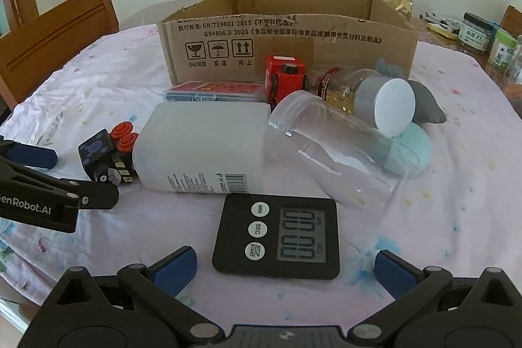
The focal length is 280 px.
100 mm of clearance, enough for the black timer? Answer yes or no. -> Yes.
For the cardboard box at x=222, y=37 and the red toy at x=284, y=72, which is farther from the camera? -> The cardboard box.
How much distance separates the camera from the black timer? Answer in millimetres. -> 152 mm.
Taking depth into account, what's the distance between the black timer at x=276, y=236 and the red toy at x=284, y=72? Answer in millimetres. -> 121 mm.
